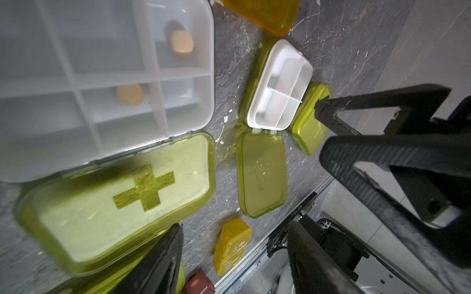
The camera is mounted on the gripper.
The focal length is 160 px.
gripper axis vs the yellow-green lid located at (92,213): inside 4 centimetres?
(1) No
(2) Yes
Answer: (1)
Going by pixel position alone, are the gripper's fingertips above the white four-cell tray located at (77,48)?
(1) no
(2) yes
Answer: (1)
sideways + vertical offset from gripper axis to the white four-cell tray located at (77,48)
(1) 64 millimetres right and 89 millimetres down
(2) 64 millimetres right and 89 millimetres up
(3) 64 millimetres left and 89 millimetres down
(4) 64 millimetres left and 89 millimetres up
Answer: (4)
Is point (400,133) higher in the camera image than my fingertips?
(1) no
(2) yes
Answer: (2)
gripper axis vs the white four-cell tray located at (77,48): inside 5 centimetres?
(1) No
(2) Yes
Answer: (1)
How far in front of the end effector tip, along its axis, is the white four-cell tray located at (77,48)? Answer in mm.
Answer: 13 millimetres.
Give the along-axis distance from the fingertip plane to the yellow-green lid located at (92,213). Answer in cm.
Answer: 0.6 centimetres.
